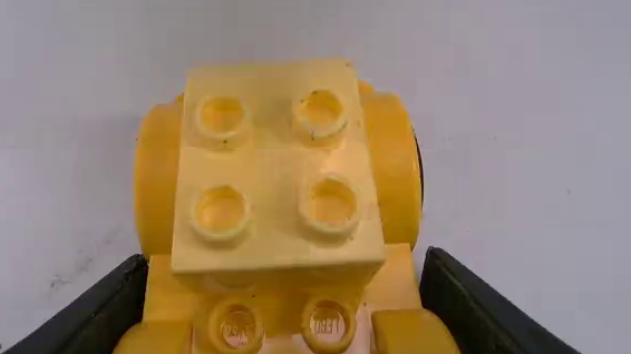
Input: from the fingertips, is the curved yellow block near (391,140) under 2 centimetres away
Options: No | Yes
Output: No
